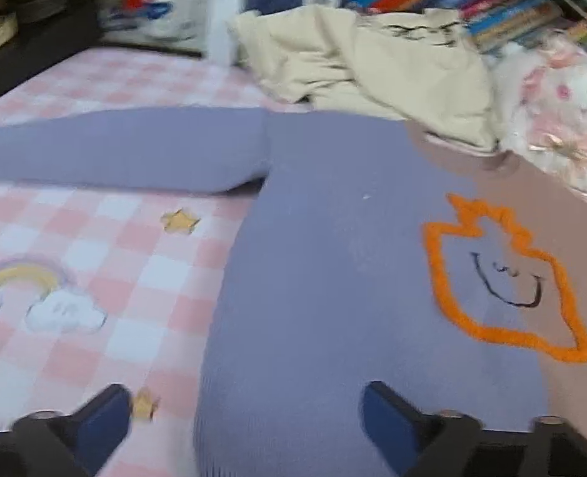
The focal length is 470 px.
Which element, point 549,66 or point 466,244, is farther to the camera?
point 549,66

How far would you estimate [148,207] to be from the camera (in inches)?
12.42

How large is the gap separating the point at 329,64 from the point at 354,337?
0.38 meters

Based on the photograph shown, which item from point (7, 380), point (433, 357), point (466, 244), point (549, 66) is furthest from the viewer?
point (549, 66)

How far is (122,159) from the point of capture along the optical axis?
0.35m

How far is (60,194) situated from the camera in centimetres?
31.0

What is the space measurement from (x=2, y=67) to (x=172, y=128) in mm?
238

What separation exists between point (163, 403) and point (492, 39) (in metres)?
0.62

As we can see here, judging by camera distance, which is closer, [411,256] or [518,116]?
[411,256]

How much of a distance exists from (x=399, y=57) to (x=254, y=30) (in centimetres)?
17.8

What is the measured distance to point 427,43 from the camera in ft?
1.80

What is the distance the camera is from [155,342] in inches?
9.05

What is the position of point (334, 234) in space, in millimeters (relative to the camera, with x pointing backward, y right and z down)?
(-316, 28, -3)

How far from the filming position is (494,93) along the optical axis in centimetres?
53.0

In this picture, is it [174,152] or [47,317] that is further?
[174,152]

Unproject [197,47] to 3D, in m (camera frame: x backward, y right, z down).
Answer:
(-0.635, -0.134, -0.282)

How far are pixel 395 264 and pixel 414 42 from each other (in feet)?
1.20

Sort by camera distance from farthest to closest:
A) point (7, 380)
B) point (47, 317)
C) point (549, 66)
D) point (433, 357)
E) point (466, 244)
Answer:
point (549, 66) > point (466, 244) > point (433, 357) > point (47, 317) > point (7, 380)

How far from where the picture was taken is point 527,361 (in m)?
0.26

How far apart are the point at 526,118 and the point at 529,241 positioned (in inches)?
8.31

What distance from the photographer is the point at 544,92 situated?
482 millimetres

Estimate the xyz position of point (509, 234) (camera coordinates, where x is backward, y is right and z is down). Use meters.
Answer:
(-0.381, 0.191, -0.007)

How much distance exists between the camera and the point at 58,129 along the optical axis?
368mm
